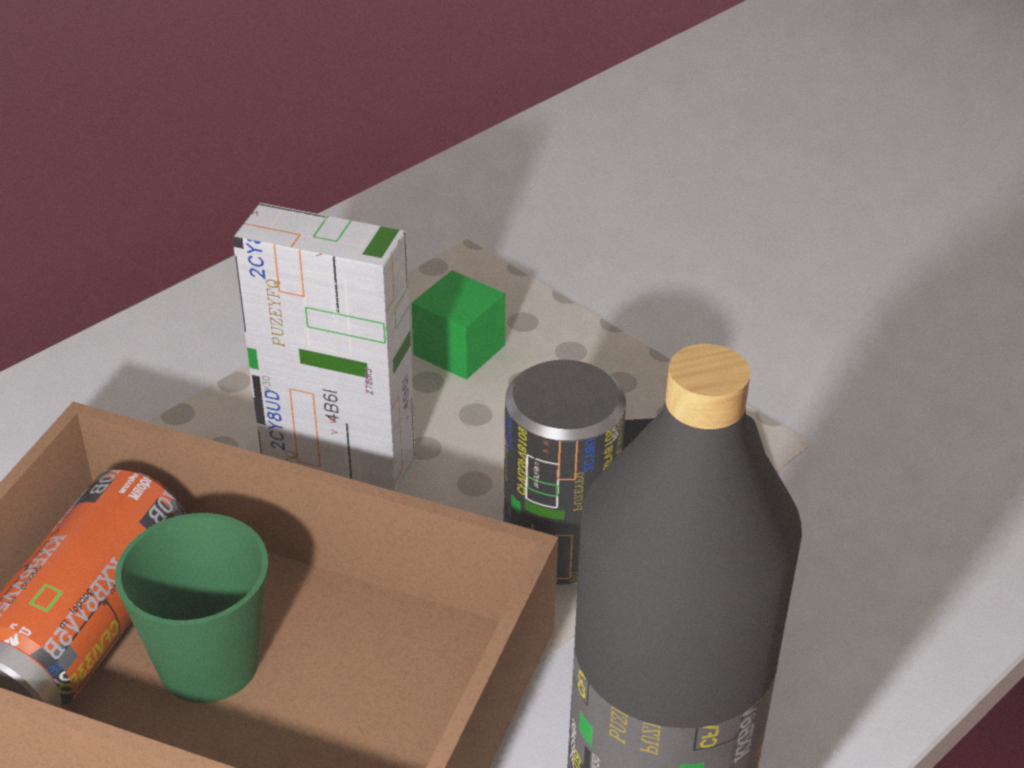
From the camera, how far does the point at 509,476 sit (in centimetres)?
87.2

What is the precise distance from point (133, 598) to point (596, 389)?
10.61 inches

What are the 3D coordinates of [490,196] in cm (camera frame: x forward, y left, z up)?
(121.3, 1.7, 14.6)

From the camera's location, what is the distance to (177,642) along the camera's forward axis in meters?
0.790

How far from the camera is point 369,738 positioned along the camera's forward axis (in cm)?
82.0

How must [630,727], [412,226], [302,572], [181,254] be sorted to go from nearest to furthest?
[630,727] → [302,572] → [412,226] → [181,254]

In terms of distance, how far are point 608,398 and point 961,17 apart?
78.1 centimetres

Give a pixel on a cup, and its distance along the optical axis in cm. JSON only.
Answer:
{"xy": [192, 587], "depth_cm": 85.7}

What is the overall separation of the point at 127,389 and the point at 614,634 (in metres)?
0.517

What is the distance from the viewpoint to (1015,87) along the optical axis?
1.349m

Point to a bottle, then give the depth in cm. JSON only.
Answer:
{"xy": [683, 583], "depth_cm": 59.2}

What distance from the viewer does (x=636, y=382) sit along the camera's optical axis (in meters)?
1.045

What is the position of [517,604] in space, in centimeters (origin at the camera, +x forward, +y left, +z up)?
(79.7, -0.3, -11.2)

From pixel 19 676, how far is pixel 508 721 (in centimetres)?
25.0

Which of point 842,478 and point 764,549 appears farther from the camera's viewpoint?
point 842,478

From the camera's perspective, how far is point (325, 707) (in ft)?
2.741

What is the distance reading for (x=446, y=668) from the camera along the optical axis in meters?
0.856

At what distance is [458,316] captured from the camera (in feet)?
3.361

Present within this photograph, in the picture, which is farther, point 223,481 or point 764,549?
point 223,481
